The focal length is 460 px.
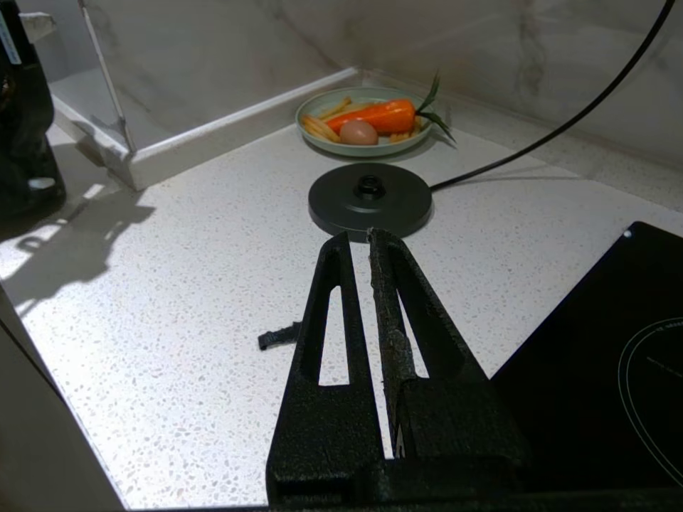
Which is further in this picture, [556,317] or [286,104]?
[286,104]

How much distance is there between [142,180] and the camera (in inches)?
22.50

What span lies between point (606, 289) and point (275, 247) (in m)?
0.322

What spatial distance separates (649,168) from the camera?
525 mm

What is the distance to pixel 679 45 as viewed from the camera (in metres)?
0.464

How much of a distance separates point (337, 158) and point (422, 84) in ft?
0.648

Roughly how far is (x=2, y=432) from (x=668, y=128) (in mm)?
930

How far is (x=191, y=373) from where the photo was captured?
0.371 meters

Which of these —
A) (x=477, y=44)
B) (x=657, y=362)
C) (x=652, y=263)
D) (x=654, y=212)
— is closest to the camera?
(x=657, y=362)

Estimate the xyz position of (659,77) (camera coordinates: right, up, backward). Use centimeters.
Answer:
(33.2, 18.6, -48.7)

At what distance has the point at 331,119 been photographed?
2.146ft

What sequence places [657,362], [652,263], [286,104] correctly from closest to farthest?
[657,362] < [652,263] < [286,104]

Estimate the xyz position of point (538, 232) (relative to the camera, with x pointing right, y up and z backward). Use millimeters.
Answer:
(209, 25, -495)

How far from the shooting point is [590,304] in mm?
416

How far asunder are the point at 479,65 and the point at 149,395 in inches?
22.09

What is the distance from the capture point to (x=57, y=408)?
68.1cm

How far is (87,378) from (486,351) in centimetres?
32.9

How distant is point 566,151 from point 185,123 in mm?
486

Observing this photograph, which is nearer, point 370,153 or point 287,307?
point 287,307

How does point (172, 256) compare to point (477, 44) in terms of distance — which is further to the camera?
point (477, 44)

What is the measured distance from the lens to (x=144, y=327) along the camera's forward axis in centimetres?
40.9

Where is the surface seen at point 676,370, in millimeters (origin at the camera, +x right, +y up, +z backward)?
(261, -89, -362)

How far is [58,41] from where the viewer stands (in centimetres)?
55.3
